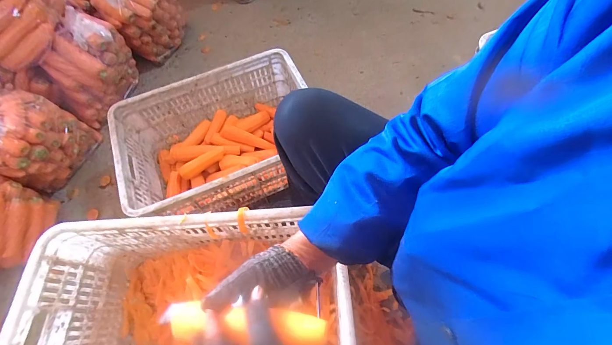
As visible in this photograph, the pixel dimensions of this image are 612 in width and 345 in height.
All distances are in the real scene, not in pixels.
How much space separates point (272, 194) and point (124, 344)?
0.55 metres

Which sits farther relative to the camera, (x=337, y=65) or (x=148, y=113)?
(x=337, y=65)

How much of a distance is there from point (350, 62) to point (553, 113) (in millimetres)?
1118

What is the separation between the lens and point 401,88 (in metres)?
1.10

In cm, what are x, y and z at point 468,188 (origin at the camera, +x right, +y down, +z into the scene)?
(12.3, 1.2, 21.8)

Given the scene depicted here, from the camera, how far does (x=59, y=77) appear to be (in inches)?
37.85

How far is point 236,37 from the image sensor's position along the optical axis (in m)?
1.37

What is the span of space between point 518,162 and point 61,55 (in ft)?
4.14

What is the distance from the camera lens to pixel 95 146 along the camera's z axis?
1054 mm

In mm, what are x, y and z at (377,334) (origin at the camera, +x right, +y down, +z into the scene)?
(184, 419, 743)

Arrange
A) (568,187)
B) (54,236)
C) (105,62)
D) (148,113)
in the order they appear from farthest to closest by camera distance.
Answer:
(105,62) → (148,113) → (54,236) → (568,187)

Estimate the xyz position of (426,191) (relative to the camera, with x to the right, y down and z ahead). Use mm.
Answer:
(111, 17, 264)

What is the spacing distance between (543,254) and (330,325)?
1.921ft

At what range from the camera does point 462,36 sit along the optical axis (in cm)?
120.0

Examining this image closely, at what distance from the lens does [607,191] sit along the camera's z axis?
0.500 ft

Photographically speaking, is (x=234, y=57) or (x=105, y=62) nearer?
(x=105, y=62)

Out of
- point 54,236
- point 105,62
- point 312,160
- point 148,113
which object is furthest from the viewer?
point 105,62

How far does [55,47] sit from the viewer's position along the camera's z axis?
94.1 cm

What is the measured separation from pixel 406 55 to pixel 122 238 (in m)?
1.18

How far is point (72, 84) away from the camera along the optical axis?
0.98 meters

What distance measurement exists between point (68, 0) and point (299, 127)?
1.20m

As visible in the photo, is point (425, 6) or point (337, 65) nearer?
point (337, 65)

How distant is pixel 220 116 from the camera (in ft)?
3.11
